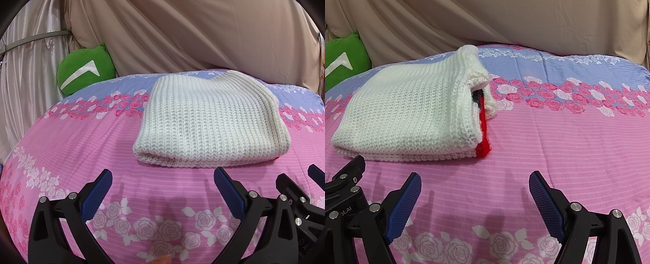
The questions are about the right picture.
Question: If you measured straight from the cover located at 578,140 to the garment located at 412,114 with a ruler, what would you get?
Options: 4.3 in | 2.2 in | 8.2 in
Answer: 8.2 in

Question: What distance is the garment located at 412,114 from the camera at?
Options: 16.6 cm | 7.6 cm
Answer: 16.6 cm

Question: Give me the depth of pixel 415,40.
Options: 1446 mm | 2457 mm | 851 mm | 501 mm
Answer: 501 mm

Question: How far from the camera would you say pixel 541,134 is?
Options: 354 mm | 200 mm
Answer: 200 mm

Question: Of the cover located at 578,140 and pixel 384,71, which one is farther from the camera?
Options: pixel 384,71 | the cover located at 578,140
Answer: pixel 384,71

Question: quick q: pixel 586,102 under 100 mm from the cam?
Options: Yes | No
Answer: No

